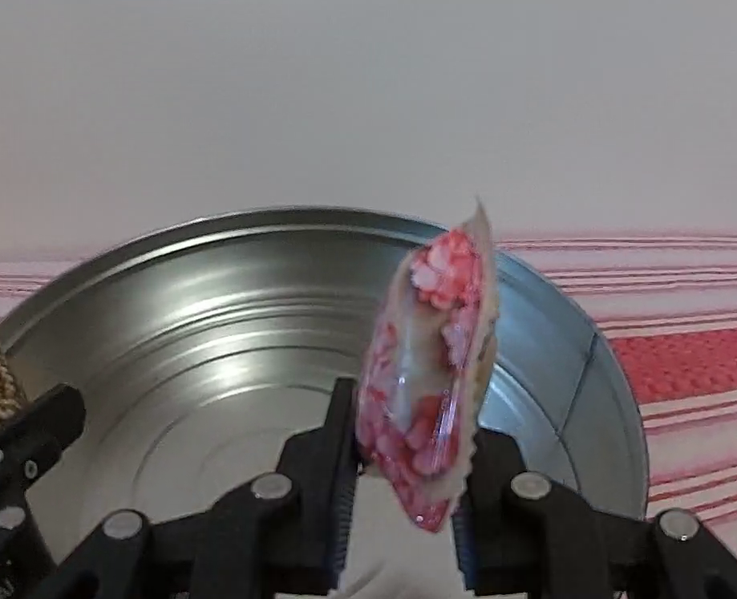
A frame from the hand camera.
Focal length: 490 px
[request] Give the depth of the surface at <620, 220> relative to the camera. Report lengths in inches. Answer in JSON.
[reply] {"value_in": 14.8}
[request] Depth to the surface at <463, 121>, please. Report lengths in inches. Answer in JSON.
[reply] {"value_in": 12.8}
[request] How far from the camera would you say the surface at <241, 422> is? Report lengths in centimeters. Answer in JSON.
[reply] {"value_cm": 24.0}
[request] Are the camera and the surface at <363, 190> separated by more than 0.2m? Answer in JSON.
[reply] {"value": true}
